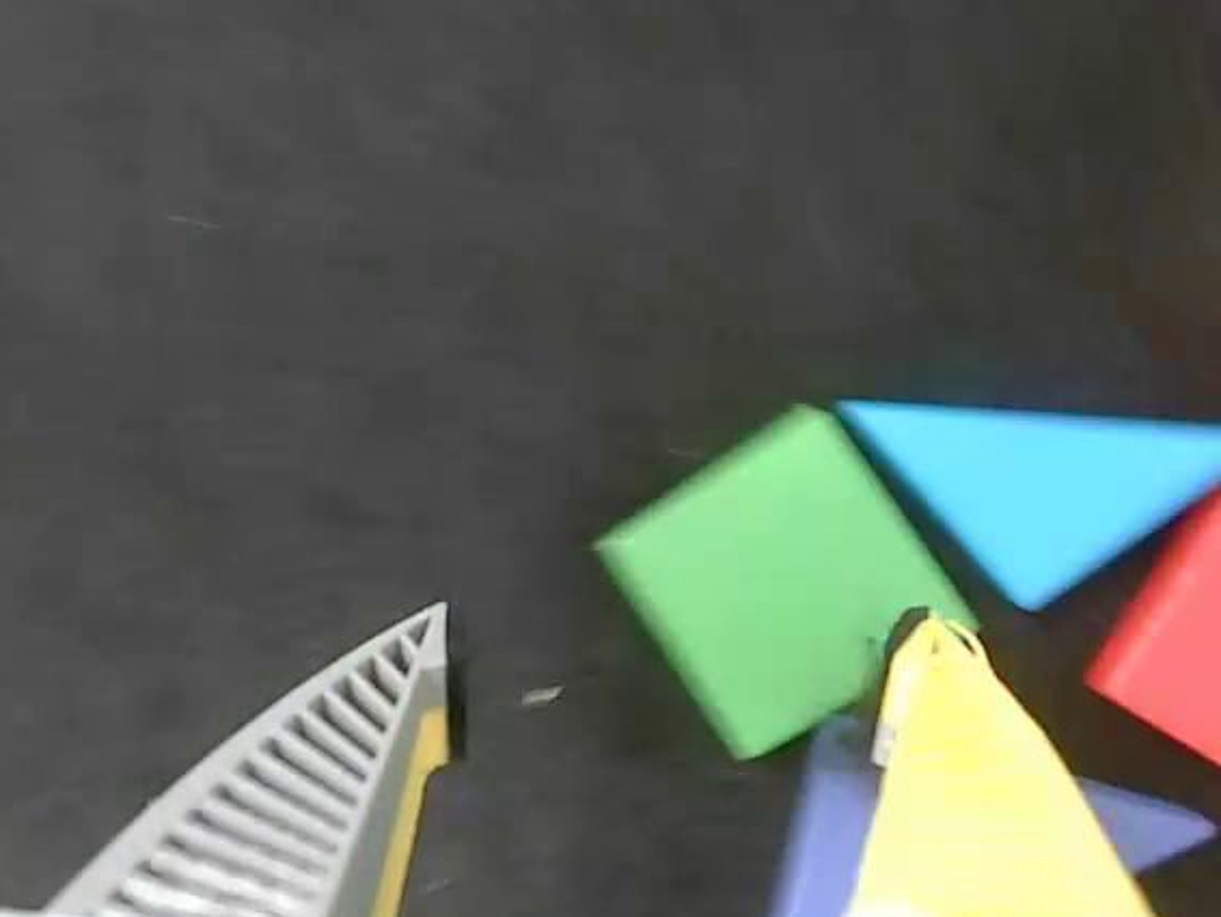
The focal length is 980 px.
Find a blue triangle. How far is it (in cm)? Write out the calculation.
Position in the image: (1036, 488)
Endpoints: (1019, 606), (1031, 413)
Size in the image = √((1031 - 1019)² + (606 - 413)²) = 193 px
Real size ≈ 2.7 cm
Distance = focal length × real size / size in the image = 980 × 2.7 / 193 = 13.7 cm
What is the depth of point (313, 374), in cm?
16.8
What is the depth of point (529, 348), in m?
0.159
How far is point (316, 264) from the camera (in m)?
0.168
